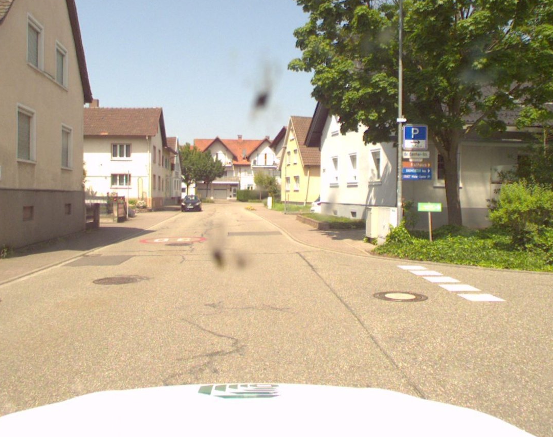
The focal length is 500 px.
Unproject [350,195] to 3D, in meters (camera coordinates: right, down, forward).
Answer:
(3.54, -1.16, 24.96)

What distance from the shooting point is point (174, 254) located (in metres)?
13.1

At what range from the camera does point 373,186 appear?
22634 millimetres

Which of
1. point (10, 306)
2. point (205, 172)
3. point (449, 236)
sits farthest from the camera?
point (205, 172)

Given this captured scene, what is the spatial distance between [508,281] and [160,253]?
27.1ft

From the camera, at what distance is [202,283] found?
8542 millimetres

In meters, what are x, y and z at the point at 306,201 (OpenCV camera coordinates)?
(2.68, -1.72, 48.75)

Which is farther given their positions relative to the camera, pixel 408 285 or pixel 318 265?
pixel 318 265

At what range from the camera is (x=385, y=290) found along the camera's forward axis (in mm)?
8150

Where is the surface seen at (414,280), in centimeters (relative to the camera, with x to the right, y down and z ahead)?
(235, 105, 895)

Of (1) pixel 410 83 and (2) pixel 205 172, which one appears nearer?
(1) pixel 410 83

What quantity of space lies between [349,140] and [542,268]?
15.3m

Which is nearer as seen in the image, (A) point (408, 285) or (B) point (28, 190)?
(A) point (408, 285)

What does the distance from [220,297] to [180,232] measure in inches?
526

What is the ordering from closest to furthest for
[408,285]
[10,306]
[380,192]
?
1. [10,306]
2. [408,285]
3. [380,192]

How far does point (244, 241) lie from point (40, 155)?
6.86m

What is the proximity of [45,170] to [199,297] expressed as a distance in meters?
9.75

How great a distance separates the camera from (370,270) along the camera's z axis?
10003 mm

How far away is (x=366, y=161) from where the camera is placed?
2332cm

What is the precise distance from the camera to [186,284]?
8.49 metres

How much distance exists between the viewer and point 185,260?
460 inches

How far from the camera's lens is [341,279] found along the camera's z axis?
9.04m

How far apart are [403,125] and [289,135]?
39.0 metres
